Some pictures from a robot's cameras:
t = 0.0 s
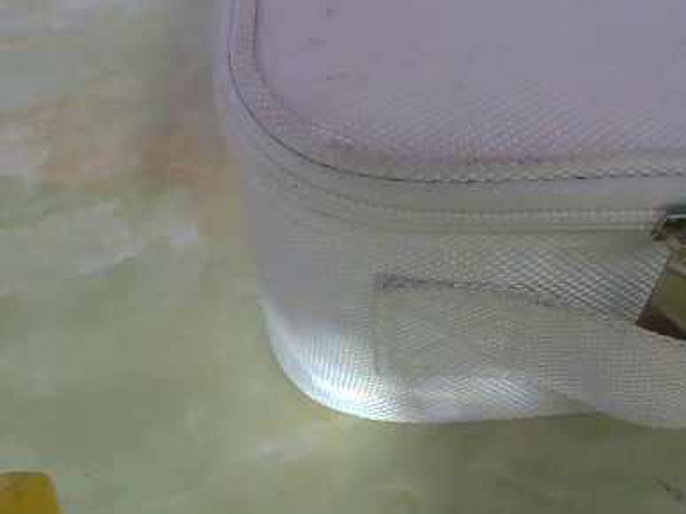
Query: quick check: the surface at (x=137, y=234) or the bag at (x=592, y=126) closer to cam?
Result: The bag at (x=592, y=126)
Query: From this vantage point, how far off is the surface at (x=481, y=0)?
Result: 0.150 m
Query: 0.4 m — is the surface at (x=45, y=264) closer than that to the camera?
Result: Yes
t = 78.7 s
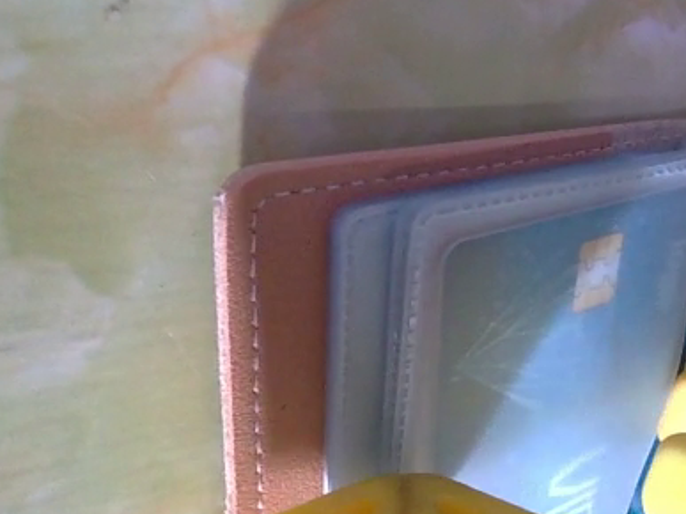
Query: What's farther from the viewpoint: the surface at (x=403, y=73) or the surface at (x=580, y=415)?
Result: The surface at (x=580, y=415)
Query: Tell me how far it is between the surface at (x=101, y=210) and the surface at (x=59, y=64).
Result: 0.015 m
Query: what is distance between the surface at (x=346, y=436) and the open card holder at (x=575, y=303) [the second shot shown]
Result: 0.037 m
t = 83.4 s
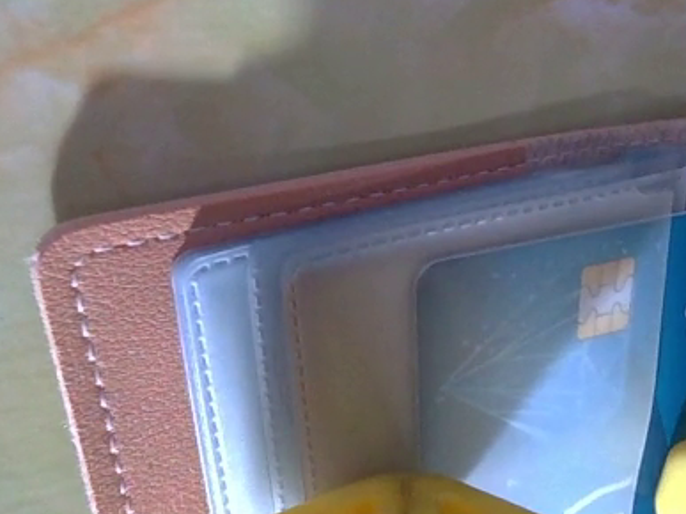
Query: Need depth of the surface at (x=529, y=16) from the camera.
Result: 0.084 m
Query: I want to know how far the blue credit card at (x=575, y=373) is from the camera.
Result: 0.097 m
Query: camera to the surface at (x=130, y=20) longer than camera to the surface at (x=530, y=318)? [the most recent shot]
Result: No
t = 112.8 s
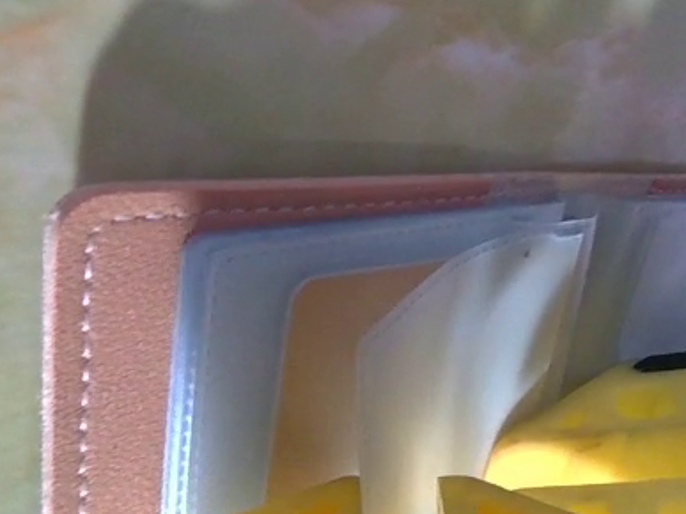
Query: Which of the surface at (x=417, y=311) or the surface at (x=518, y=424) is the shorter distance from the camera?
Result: The surface at (x=417, y=311)
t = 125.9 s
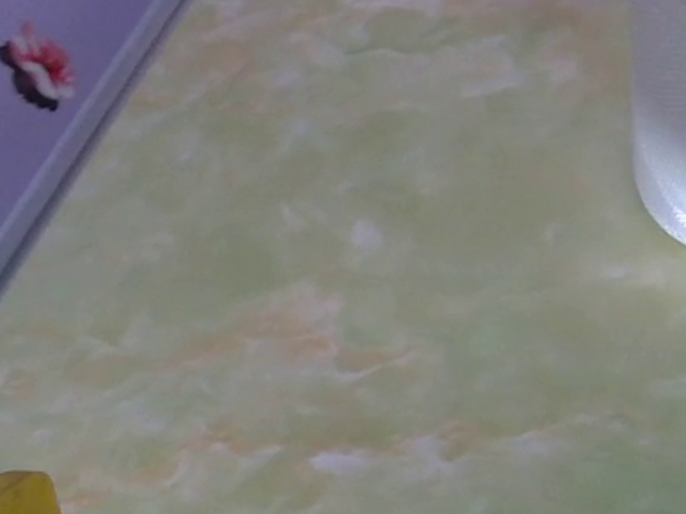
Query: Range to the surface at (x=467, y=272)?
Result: 0.197 m
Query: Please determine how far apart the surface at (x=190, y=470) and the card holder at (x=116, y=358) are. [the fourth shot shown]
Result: 0.019 m
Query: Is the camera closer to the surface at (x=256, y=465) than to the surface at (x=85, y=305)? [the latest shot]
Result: Yes
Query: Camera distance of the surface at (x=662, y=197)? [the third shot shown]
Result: 0.092 m
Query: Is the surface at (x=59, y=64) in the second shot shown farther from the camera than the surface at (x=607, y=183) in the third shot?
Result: No
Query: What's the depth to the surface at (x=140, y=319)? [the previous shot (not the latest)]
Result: 0.078 m
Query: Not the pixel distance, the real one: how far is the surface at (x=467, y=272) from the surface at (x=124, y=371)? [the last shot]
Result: 0.109 m
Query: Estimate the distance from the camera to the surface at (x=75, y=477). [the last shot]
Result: 0.203 m
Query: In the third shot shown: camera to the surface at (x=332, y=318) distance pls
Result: 0.079 m
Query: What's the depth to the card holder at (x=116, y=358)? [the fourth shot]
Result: 0.078 m
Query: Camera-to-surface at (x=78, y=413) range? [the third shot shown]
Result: 0.078 m
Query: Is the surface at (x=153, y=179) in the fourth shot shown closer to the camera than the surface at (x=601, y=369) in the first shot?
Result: Yes
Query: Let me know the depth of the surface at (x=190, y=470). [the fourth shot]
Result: 0.087 m
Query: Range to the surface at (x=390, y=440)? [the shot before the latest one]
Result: 0.095 m
